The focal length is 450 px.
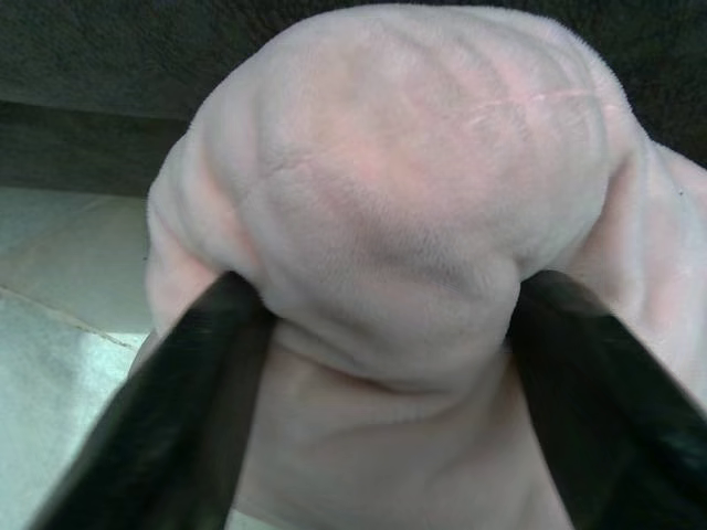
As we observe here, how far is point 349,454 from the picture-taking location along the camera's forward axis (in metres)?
0.093

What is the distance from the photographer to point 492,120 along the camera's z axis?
6.6 centimetres

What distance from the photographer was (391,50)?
6.9 centimetres

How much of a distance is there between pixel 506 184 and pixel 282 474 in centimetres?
7.9

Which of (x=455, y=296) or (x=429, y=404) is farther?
(x=429, y=404)

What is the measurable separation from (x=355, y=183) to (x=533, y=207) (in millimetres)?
27

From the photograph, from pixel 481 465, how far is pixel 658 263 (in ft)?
0.200

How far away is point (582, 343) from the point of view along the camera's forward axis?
0.066 metres

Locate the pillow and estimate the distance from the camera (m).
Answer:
(398, 188), 0.062 m

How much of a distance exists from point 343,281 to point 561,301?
36 mm

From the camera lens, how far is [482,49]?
7.1 centimetres

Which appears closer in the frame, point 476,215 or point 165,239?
point 476,215

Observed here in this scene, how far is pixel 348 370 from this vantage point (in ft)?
0.282

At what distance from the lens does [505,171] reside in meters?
0.064

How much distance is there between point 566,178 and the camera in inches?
2.75

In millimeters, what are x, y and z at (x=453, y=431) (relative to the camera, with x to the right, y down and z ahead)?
(20, 36, 94)

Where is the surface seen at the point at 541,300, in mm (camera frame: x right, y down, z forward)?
(31, 7, 75)

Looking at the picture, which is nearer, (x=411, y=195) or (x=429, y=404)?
(x=411, y=195)
